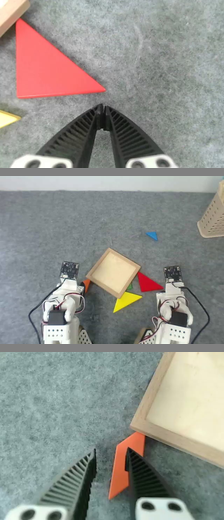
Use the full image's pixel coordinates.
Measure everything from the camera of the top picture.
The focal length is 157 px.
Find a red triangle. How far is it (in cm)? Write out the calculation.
Position in the image: (41, 66)
Opposite edges: (25, 98), (63, 53)
Size in the image = √((63 − 25)² + (98 − 53)²) = 59 px
Real size ≈ 4.5 cm
Distance from the camera = focal length × real size / size in the image = 157 × 4.5 / 59 = 12.0 cm
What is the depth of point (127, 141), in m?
0.088
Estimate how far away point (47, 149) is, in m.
0.080
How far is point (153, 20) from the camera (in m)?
0.151
